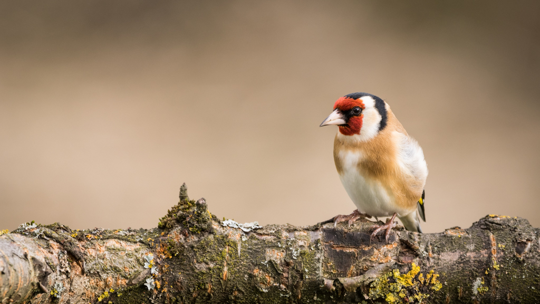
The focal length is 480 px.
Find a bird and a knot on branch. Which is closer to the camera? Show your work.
Bird: pixel (378, 163), depth: about 26.7 cm
Knot on branch: pixel (187, 215), depth: about 21.3 cm
Depths: 21.3 < 26.7
Answer: knot on branch
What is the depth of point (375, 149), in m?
0.268
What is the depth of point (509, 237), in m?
0.220
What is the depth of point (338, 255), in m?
0.217
